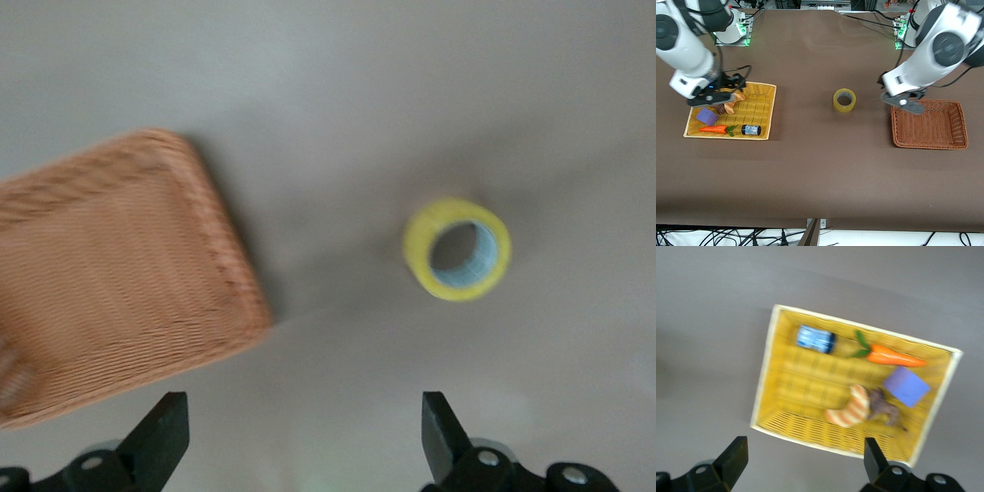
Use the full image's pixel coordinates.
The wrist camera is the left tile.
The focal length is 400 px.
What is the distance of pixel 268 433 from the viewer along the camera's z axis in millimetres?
545

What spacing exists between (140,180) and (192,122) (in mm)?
81

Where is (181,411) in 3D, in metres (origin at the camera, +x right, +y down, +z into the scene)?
(-0.055, 0.059, 0.145)

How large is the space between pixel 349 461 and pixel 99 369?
359mm

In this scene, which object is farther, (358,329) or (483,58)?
(358,329)

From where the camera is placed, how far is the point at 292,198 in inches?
17.47

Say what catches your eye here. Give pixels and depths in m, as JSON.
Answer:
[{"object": "brown basket", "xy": [231, 257], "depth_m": 0.390}]

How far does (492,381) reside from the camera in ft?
1.794

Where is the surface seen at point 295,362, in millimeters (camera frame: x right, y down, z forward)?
(-46, 144, 512)

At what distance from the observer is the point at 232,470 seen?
561mm

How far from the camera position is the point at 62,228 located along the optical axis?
427mm

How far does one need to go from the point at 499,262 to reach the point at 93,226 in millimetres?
451

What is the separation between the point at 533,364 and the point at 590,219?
0.208 meters

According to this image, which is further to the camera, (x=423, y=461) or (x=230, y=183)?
(x=423, y=461)

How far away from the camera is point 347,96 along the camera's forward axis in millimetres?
414

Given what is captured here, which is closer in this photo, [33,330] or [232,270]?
[232,270]

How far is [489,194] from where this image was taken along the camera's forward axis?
46.2 centimetres

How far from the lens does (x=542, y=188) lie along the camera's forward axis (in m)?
0.464
